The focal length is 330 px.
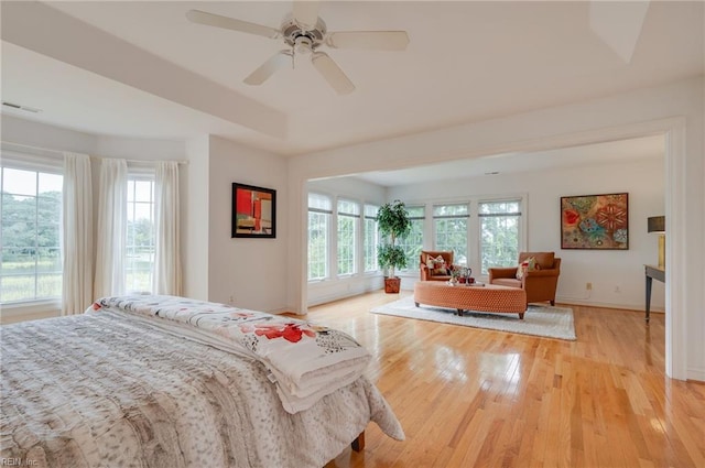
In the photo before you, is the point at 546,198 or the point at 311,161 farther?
the point at 546,198

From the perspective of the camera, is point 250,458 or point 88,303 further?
point 88,303

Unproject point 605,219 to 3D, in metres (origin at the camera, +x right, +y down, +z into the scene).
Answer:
(4.34, -0.25, 5.59)

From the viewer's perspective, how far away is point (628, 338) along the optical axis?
376 centimetres

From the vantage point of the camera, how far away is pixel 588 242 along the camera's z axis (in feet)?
18.8

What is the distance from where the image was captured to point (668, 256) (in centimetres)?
278

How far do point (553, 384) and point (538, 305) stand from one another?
3.42m

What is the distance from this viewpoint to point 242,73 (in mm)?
2906

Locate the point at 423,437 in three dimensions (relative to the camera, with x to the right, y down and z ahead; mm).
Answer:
(413, 1184, 1895)

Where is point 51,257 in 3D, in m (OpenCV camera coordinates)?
(-3.22, 0.25, 3.49)

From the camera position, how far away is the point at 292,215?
4961 mm

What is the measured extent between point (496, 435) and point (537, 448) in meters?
0.21

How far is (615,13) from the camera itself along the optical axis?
2092 millimetres

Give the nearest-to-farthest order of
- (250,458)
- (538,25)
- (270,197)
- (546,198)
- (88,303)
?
(250,458) < (538,25) < (88,303) < (270,197) < (546,198)

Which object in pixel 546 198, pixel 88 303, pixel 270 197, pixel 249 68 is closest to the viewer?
pixel 249 68

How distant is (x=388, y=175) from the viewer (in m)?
6.68

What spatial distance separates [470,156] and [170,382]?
349cm

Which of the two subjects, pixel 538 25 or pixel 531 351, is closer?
pixel 538 25

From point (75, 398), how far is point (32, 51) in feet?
7.87

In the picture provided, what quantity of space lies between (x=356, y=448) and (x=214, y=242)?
298cm

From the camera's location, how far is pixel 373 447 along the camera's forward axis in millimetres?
1808

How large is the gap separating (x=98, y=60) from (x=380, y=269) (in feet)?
20.8

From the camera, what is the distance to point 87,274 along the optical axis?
144 inches
